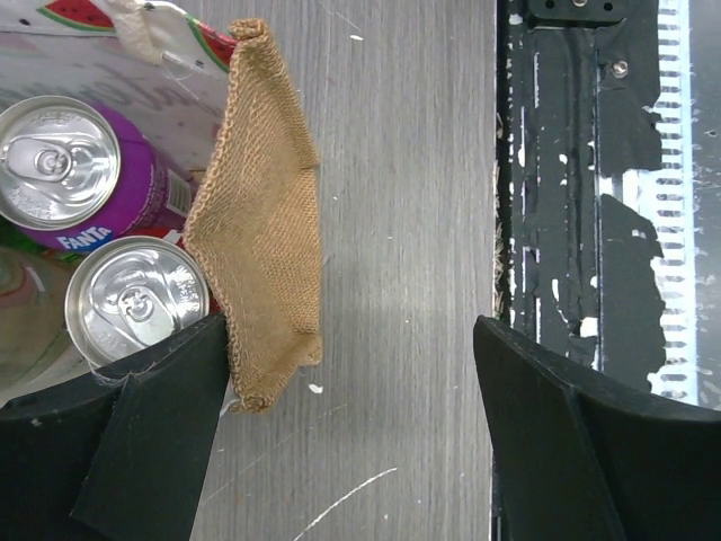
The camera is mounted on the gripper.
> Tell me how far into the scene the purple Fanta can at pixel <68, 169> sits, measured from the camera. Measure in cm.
16.9
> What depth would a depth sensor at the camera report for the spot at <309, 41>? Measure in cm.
29.5
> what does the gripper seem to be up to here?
it seems to be handling a burlap bag or holder with drink cans in it.
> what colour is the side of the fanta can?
purple
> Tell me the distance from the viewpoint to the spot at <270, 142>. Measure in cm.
18.1
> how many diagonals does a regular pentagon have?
a regular pentagon has five diagonals.
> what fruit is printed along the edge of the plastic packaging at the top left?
it has watermelon slices printed on it.
